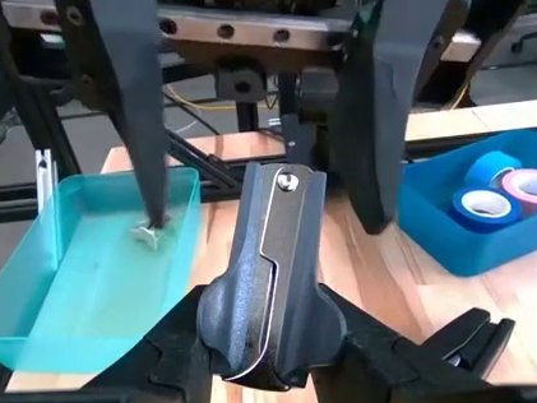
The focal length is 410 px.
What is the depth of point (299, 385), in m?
0.09
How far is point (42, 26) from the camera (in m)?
0.14
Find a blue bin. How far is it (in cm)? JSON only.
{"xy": [471, 242], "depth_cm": 38.4}
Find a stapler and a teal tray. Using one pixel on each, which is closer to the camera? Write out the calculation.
Stapler: pixel (273, 276), depth ≈ 9.2 cm
Teal tray: pixel (83, 276), depth ≈ 49.9 cm
Depths: 9.2 < 49.9
Answer: stapler
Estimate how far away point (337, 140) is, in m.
0.15
